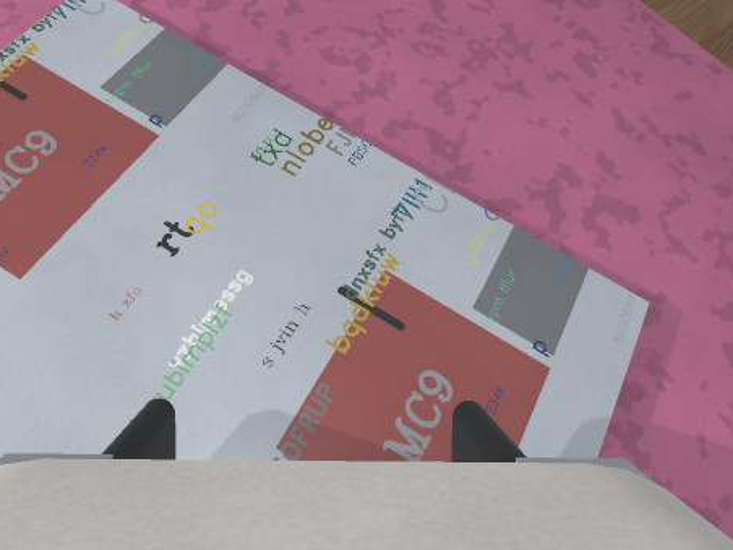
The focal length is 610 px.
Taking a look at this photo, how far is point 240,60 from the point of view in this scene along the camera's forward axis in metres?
0.217

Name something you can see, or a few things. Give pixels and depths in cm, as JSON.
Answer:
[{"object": "book", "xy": [177, 276], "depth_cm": 16.5}]

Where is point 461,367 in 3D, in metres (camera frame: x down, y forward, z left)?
(0.026, 0.172, -0.026)

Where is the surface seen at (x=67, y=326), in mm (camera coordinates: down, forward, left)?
(14, 152, 78)

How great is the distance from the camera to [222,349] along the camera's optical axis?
159mm

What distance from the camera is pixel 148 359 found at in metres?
0.153

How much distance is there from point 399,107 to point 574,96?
0.240ft

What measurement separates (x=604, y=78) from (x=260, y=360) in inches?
7.30

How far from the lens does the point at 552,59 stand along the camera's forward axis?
0.252 meters

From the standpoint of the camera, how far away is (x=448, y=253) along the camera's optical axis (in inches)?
7.39

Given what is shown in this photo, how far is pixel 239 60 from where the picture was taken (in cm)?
21.6

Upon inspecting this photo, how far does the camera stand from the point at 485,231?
195 millimetres

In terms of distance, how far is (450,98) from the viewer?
231mm
